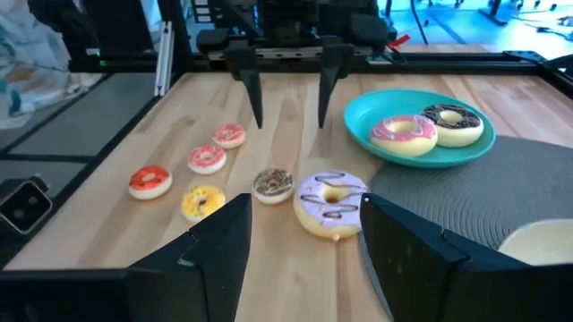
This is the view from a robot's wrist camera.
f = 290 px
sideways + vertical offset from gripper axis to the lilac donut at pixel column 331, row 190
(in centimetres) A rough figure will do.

4 to the right and 9 down

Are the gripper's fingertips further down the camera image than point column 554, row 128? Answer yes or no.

yes

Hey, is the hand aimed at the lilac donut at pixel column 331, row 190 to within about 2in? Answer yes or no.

no

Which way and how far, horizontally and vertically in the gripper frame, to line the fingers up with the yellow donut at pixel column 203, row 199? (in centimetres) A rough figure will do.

10 to the left and 10 down

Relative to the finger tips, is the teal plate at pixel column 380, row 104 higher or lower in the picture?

higher

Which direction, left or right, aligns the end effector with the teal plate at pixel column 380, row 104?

right

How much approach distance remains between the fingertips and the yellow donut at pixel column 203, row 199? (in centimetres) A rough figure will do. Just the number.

19

